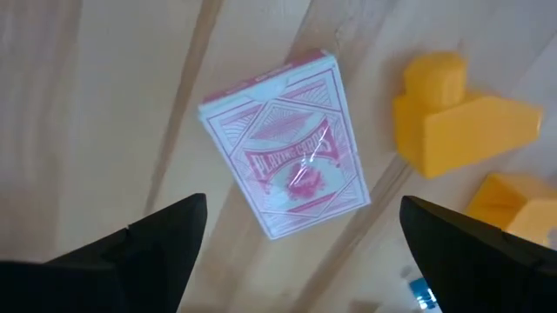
Query: how much to move the arm left or right and up or down so it lines up with the small white red-printed card pack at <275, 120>
Use m.
Result: Left 0.01 m / up 0.03 m.
Query: How far forward, along the gripper's axis, is the small white red-printed card pack from the tips of the jaws? Use m.
Result: 0.03 m.
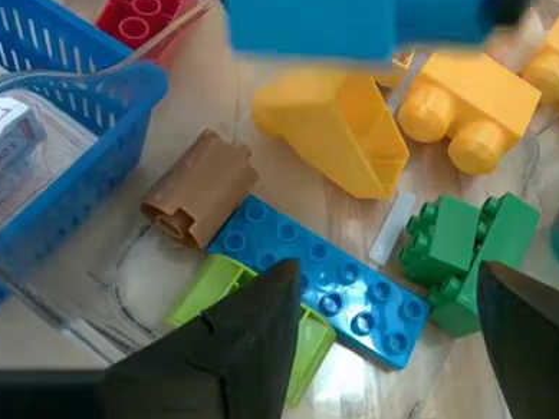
Query: How far forward, along the gripper's axis, is the green brick at <510, 217> from the tips of the jaws? Use m.
Result: 0.10 m.
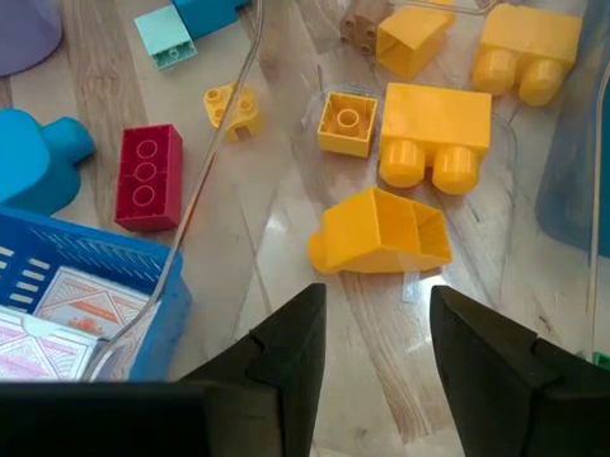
Query: How far forward, along the gripper's axis, is the small blue basket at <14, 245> from the tips of the jaws? Use m.
Result: 0.11 m.
